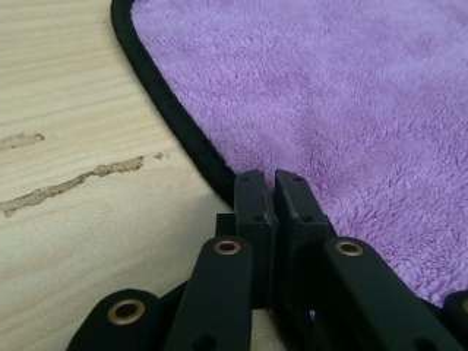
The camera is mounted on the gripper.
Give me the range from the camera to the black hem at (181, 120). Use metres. The camera is 0.130 metres from the black hem at (181, 120).
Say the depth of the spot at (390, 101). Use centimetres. It's 15.6 centimetres away.
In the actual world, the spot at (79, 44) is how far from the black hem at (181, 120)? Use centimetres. Around 6.4 centimetres.
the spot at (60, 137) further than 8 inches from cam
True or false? False.
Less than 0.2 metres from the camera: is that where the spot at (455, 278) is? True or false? True.
